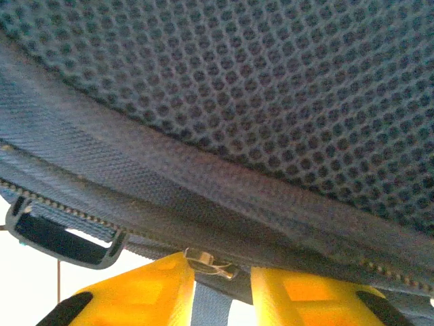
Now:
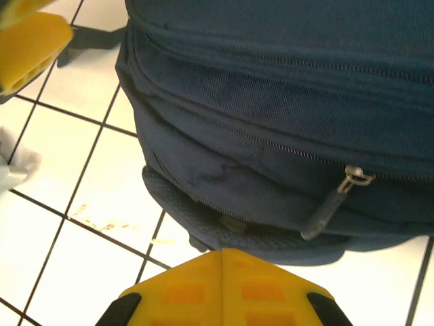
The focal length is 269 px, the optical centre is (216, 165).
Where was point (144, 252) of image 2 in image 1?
out of view
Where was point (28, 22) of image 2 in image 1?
out of view
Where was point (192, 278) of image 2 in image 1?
on the gripper
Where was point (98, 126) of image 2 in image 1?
out of view
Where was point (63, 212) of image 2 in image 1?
out of view
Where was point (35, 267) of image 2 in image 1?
out of view
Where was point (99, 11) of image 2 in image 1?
out of view
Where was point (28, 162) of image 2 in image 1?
out of view
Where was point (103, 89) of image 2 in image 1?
out of view
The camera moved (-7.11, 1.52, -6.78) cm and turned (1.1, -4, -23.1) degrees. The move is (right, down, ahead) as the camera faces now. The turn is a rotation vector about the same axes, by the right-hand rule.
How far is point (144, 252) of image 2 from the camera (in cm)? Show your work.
In image 1: out of view, so can't triangulate
Depth ≈ 23.7 cm
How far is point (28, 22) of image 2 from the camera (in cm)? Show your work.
In image 1: out of view, so can't triangulate
Depth ≈ 16.6 cm
